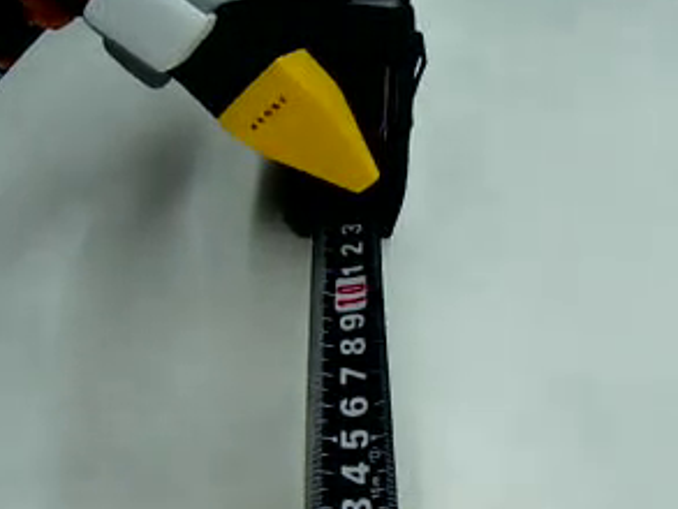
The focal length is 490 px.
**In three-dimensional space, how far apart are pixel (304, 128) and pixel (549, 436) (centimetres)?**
Approximately 12 cm.

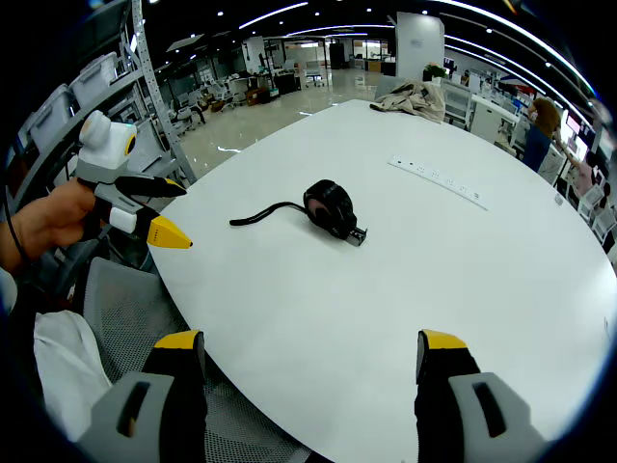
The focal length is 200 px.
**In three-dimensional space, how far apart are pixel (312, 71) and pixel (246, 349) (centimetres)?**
Approximately 655 cm.

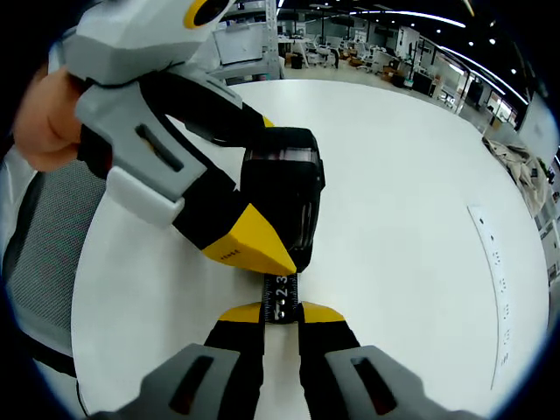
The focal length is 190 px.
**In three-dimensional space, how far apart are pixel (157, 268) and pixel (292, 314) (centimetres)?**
Approximately 13 cm.

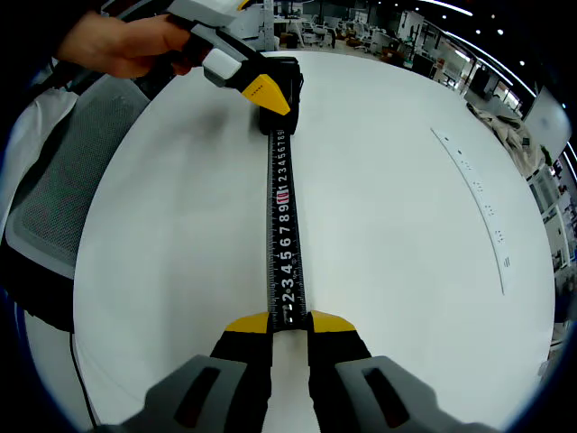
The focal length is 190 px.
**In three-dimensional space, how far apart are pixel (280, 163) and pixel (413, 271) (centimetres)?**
Approximately 16 cm.

